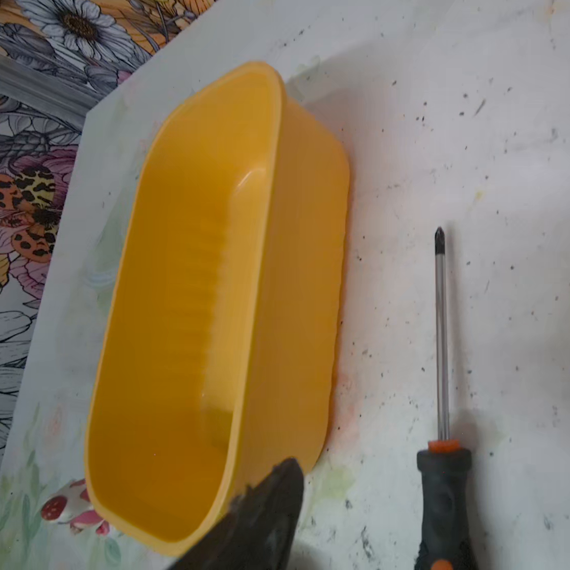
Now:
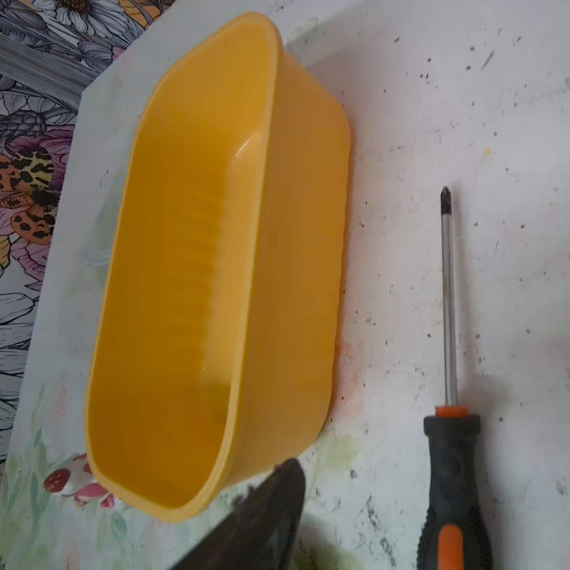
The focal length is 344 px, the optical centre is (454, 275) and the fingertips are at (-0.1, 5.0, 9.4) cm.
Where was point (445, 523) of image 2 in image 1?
[437, 558]
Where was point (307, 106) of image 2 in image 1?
[309, 149]
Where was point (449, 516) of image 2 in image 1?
[441, 552]
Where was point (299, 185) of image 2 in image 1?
[300, 224]
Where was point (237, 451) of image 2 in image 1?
[239, 485]
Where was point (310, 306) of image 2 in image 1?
[309, 339]
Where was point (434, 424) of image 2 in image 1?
[427, 458]
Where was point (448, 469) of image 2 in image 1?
[439, 504]
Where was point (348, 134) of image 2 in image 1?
[347, 170]
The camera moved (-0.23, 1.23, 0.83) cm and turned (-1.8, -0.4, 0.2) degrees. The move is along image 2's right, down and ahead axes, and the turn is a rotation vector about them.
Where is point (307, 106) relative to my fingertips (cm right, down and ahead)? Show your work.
In image 1: (309, 149)
Lens distortion: small
Corrected for the turn = (309, 149) rotated by (1.8, 0.4, -0.2) degrees = (310, 137)
Disparity in y = 137 − 106 = 31 px
Pixels from centre = 137 − 275 = -138 px
Depth = (focal length × move down − pixels from centre × move ahead) / disparity = (344 × 1.23 − (-138) × 0.83) / 31 = (423.12 − (-114.54)) / 31 = 537.66 / 31 = 17.3 cm
Right of the camera ≈ -7.4 cm
Down from the camera ≈ -8.0 cm
Offset = (right, down, depth) − fingertips = (-7.4, -8.0, 17.3) − (-0.1, 5.0, 9.4) = (-7.3, -13.0, 7.9) cm
Between the fingers? no
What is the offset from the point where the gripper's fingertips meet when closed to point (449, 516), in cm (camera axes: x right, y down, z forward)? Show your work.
In image 1: (441, 552)
Lens distortion: small, but non-square pixels can throw off triangulation
Depth ≈ 13.7 cm
Right of the camera ≈ -0.2 cm
Down from the camera ≈ 9.0 cm
Offset = (right, down, depth) − fingertips = (-0.2, 9.0, 13.7) − (-0.1, 5.0, 9.4) = (-0.1, 4.0, 4.3) cm
Between the fingers? no
